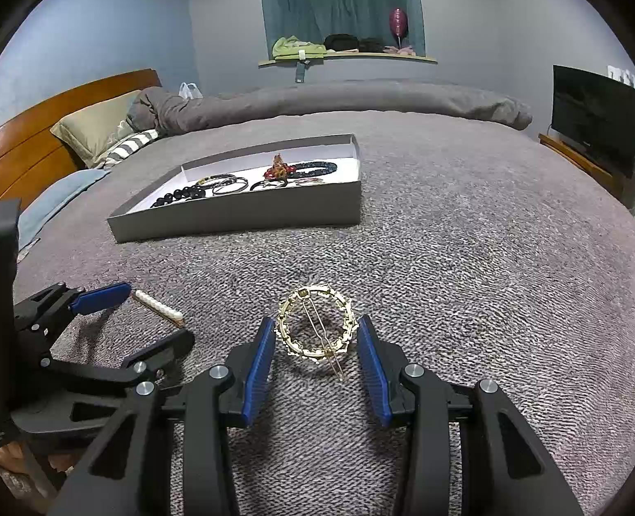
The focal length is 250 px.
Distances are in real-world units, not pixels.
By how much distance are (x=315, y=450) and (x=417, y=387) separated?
0.210 ft

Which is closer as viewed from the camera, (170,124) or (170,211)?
(170,211)

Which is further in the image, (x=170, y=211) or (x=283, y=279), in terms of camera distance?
(x=170, y=211)

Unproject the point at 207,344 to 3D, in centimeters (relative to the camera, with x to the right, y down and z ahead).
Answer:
(-6.7, 5.3, 13.9)

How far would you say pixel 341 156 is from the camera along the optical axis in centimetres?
34.5

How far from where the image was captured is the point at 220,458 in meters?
0.04

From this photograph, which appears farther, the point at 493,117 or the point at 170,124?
the point at 170,124

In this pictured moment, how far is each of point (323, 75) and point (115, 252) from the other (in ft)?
7.73

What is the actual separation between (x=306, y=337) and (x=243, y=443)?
70 mm

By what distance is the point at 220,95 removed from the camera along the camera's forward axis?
0.96m

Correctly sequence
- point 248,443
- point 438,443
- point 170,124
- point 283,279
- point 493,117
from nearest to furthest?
point 438,443 < point 248,443 < point 283,279 < point 493,117 < point 170,124

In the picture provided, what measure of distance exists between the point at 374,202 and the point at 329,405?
0.585ft

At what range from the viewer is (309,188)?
0.18m

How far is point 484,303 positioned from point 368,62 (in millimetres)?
2423

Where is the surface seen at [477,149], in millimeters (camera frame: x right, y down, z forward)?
(301, -205, 375)

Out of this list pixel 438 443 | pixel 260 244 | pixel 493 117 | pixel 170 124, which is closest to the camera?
pixel 438 443

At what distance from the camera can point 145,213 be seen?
21.2 cm

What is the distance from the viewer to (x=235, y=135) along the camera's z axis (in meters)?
0.65

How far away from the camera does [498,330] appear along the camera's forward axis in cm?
11.7

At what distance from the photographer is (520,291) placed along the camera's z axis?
13.2 cm

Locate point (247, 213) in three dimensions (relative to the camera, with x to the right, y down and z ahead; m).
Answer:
(-0.058, -0.037, 0.203)

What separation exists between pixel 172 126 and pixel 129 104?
0.44m

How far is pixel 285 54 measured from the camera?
171.7cm
